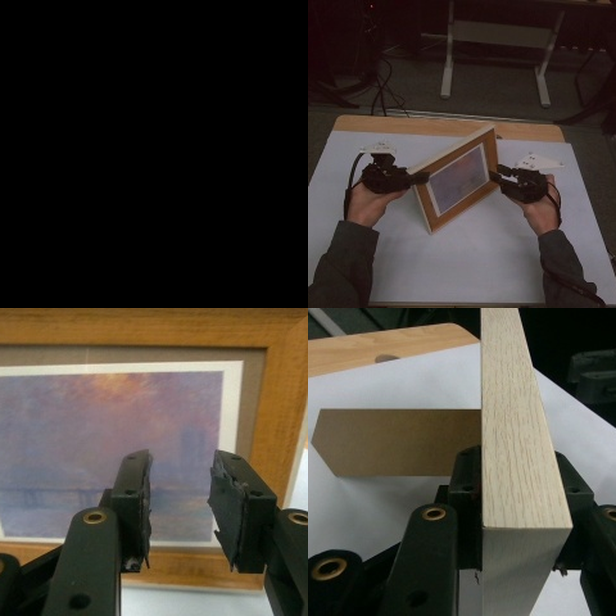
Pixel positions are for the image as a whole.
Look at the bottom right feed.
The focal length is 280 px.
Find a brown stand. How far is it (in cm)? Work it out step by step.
Position in the image: (393, 442)
Edge pixels: (396, 475), (396, 410)
Size in the image = 475 - 410 = 65 px
Physical size: about 5.7 cm
Depth = focal length * physical size / size in the image = 280 * 5.7 / 65 = 24.6 cm
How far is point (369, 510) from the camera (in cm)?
24.9
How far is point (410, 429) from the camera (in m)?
0.239
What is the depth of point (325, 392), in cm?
32.2
